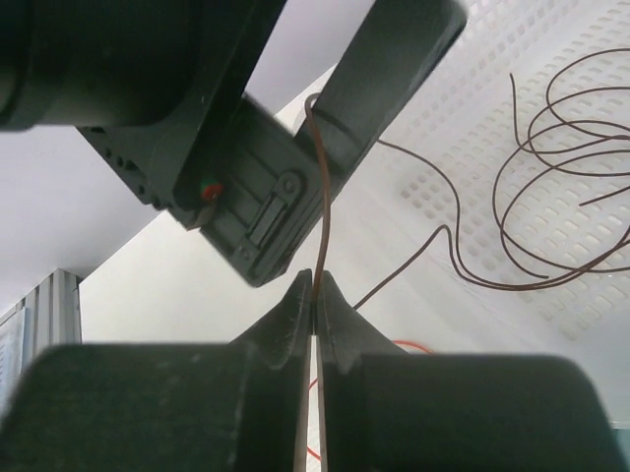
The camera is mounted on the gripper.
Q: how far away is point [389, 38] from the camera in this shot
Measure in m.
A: About 0.095 m.
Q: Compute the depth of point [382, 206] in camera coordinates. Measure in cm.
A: Roughly 34.1 cm.
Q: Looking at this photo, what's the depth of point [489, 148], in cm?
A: Somewhere near 31.1 cm.
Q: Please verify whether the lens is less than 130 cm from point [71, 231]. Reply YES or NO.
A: YES.
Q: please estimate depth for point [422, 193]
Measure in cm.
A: Approximately 32.4 cm.
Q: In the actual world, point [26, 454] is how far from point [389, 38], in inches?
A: Estimated: 4.0 in.
